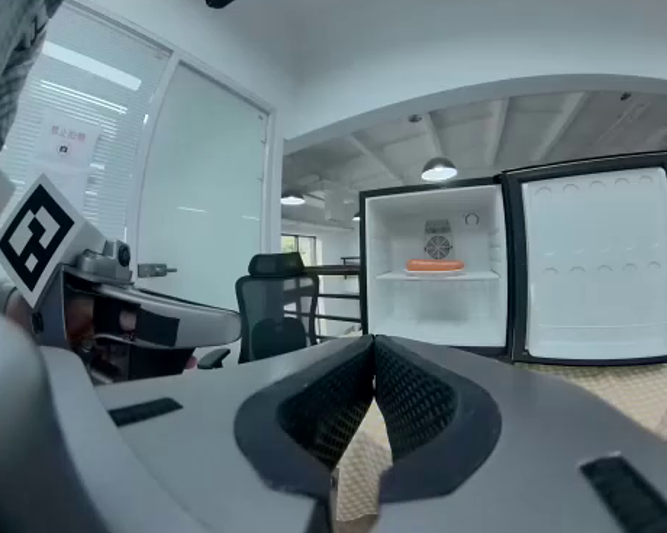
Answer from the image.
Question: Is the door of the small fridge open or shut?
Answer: The fridge door is wide open.

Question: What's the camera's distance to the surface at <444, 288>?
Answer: approximately 0.710m

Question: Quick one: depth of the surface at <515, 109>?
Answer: approximately 1.975m

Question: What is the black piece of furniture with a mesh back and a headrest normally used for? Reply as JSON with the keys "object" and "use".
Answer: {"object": "office chair", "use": "sitting on, usually at a desk"}

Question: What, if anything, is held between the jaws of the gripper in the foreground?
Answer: The gripper in the foreground isn't holding anything.

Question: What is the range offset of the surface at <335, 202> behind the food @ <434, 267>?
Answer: approximately 3.642m

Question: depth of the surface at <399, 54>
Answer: approximately 1.218m

